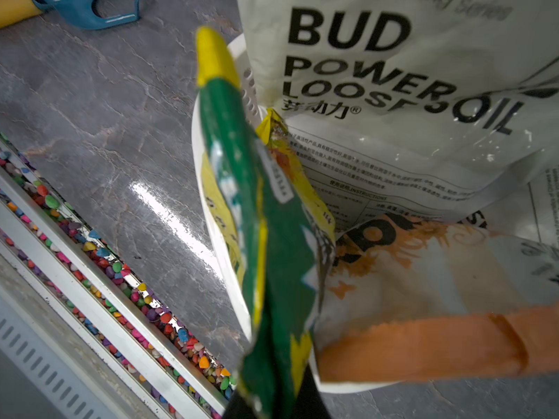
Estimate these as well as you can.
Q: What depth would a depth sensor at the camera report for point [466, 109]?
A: 10.5 centimetres.
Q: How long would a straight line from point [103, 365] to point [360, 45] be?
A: 34.9 centimetres.
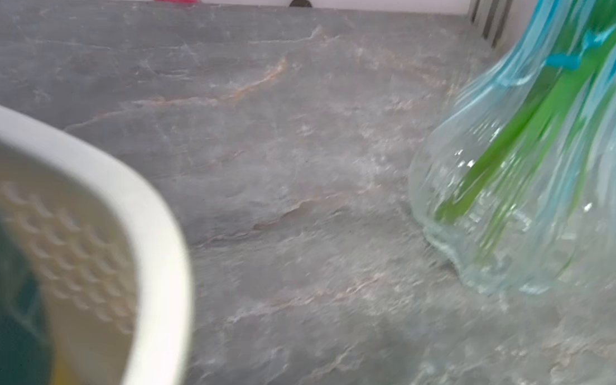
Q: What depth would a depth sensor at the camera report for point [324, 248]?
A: 20.8 centimetres.
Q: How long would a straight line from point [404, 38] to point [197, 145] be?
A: 23.4 centimetres.
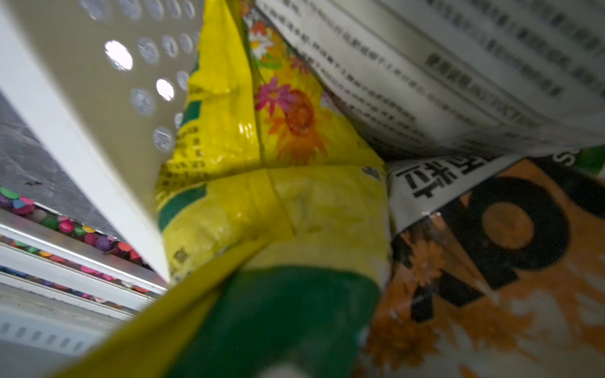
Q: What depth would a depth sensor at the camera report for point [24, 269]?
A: 18.7 centimetres.
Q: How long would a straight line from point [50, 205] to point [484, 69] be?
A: 23.5 centimetres.
